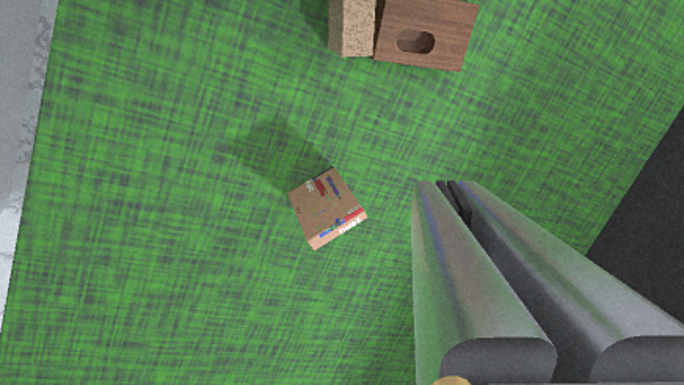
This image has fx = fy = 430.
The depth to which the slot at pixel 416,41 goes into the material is 1.4cm.
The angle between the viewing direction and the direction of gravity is 33°.
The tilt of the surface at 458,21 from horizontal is 0°.
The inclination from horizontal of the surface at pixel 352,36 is 0°.
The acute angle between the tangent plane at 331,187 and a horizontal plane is 90°.
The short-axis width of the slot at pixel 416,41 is 2.0cm.
